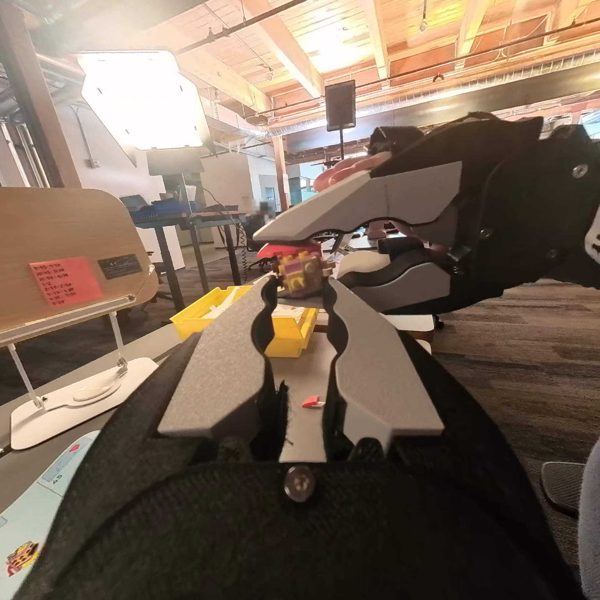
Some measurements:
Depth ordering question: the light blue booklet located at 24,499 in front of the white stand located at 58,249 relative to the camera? yes
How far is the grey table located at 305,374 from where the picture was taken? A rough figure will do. about 0.5 m
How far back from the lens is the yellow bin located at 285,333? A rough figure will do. about 0.5 m
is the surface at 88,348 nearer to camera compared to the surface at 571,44 yes
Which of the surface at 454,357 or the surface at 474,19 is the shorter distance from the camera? the surface at 454,357
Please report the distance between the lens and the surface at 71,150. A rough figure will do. about 4.1 m
